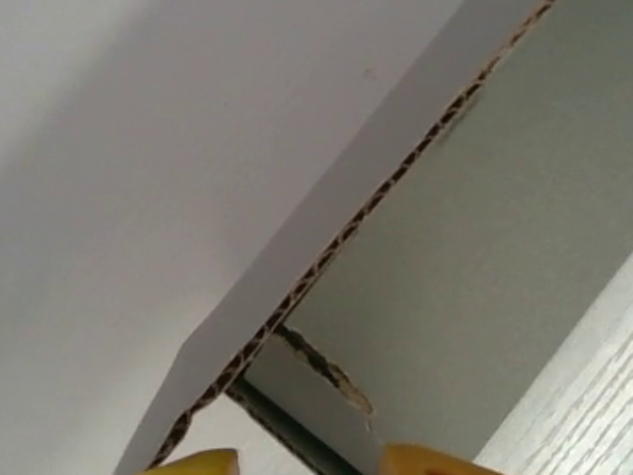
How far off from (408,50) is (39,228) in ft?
0.43

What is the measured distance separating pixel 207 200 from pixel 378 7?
8.4cm

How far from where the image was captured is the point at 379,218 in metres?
0.22

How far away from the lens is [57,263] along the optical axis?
0.22m

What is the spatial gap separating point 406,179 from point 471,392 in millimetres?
69

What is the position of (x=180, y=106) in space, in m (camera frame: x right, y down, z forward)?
(-0.044, -0.042, 0.222)

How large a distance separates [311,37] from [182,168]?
0.06 metres

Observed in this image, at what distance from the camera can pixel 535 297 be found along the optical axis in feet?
0.71

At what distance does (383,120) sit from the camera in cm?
22.2

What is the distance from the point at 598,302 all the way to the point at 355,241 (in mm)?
78

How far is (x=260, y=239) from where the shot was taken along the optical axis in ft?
0.72

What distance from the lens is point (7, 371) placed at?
216mm

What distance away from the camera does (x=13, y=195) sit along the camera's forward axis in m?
0.22

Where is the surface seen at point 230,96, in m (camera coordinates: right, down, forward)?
(-0.028, -0.046, 0.223)

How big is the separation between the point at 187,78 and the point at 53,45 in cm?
4.6

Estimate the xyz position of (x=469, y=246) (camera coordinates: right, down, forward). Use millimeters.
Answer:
(48, 3, 219)

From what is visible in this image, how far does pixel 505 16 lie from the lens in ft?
0.73

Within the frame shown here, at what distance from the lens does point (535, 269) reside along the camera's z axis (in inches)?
8.60
